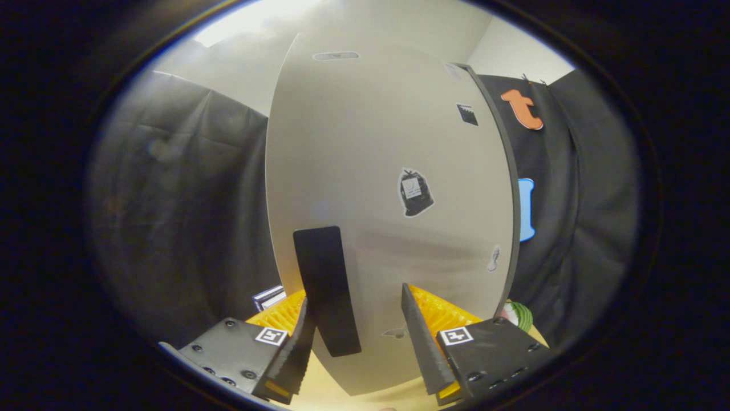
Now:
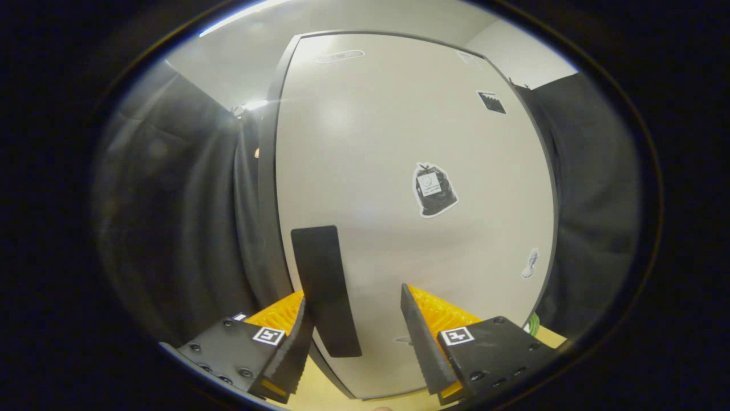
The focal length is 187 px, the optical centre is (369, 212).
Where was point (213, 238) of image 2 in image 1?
[262, 227]
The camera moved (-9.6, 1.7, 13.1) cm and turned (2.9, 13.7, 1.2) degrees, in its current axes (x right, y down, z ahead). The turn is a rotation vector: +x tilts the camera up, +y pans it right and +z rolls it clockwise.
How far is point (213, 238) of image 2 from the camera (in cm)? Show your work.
In image 1: (262, 227)
Lens distortion: too large to triangulate
Depth ~ 54.5 cm
